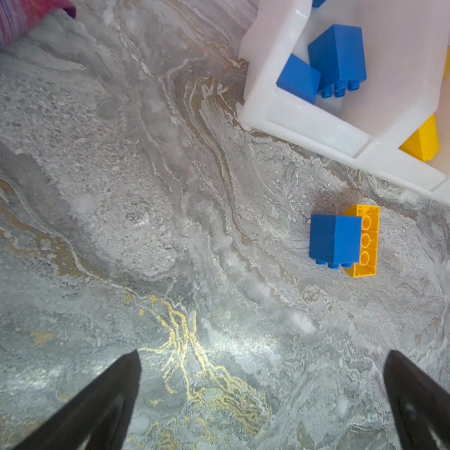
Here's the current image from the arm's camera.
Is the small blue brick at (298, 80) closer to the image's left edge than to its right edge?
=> No
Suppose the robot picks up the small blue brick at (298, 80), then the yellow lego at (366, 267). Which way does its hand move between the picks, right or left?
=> Right
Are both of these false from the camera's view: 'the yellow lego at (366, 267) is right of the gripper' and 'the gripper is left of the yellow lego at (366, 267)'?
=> No
